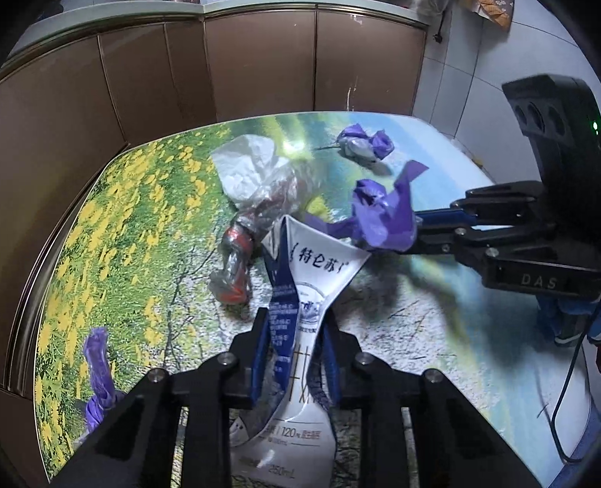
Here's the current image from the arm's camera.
the depth at point column 210, row 371? Answer in a sentence. -> From the lens, point column 210, row 371 is about 67 mm away.
Which one is closer to the lens, point column 388, row 64 or point column 169, row 341, in this image? Answer in a sentence. -> Between point column 388, row 64 and point column 169, row 341, the one more in the foreground is point column 169, row 341.
the depth at point column 252, row 114? Answer in a sentence. -> From where the picture was taken, point column 252, row 114 is about 923 mm away.
How much more depth does point column 416, row 199 have than point column 462, row 408? Answer in a sentence. -> The distance from the camera to point column 416, row 199 exceeds that to point column 462, row 408 by 167 mm.
Checking: how far is point column 409, row 300 from my camera right now? Tell me briefly. -> Point column 409, row 300 sits 145 mm from the camera.
